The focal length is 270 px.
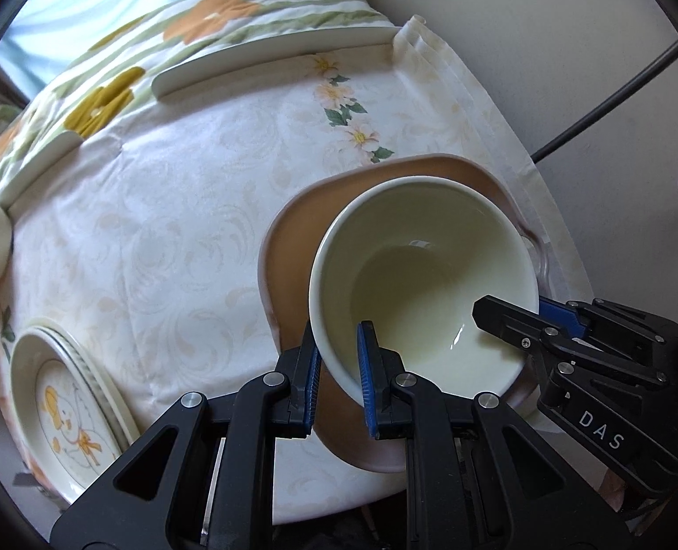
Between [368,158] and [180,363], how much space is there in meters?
0.199

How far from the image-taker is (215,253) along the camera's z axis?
166 mm

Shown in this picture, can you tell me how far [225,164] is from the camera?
17.8 cm

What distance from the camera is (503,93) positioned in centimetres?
42.8

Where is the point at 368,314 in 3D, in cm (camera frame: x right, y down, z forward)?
(1.5, 2.1, 14.3)

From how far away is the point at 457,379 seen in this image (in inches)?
4.81

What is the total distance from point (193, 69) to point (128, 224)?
0.150 meters

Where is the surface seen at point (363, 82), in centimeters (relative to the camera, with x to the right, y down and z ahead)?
(2.3, -17.9, 20.5)

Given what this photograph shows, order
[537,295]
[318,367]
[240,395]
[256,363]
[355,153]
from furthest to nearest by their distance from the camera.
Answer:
[355,153]
[256,363]
[537,295]
[318,367]
[240,395]

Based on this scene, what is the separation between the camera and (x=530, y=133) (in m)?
0.419

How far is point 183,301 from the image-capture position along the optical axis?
0.158 meters

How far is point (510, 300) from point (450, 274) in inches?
1.54

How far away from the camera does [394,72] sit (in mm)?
210

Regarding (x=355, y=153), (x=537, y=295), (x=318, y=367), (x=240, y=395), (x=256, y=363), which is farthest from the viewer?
(x=355, y=153)

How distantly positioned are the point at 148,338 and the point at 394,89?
0.292m

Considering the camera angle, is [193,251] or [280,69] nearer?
[193,251]

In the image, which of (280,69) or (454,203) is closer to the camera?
(454,203)

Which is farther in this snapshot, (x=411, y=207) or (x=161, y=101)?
(x=161, y=101)

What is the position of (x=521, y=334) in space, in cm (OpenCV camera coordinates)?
(8.2, 2.8, 10.0)

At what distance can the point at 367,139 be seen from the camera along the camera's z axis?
193 millimetres

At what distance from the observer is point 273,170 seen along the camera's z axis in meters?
0.180

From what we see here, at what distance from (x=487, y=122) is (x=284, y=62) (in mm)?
189

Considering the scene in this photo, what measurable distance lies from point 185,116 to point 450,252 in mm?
238
